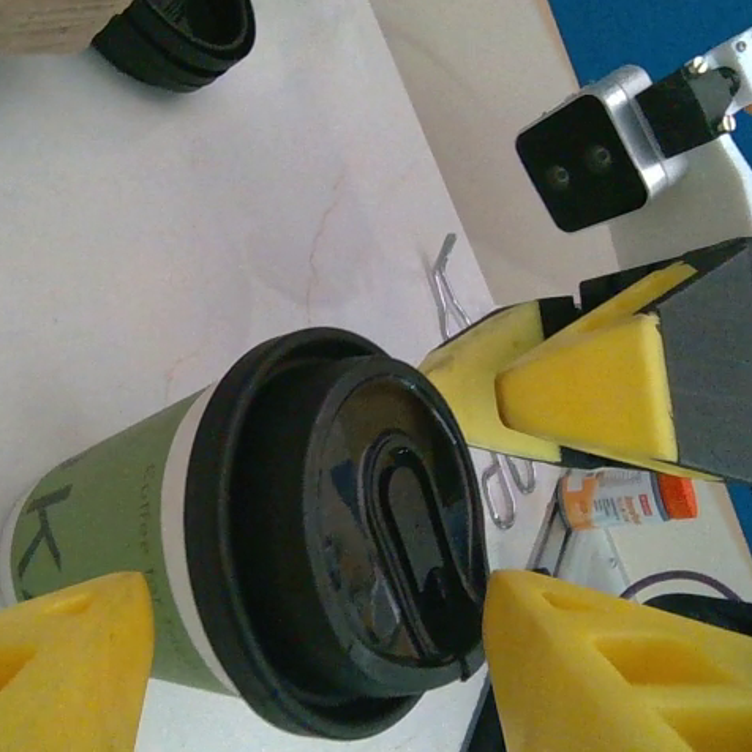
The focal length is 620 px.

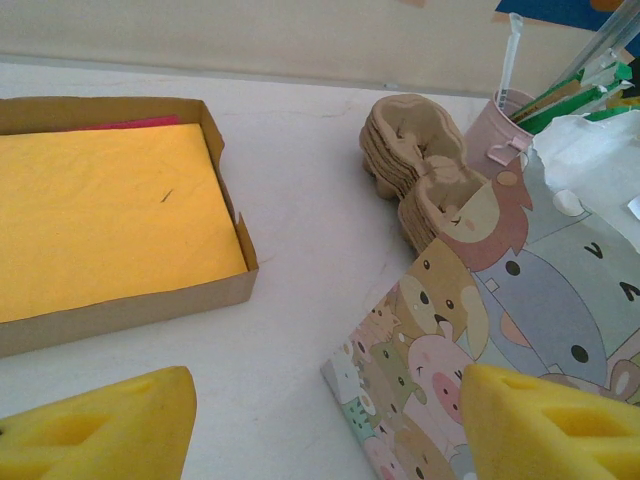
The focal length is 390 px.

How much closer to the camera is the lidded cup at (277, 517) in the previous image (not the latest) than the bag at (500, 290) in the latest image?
51 millimetres
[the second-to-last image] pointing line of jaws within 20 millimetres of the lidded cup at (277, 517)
yes
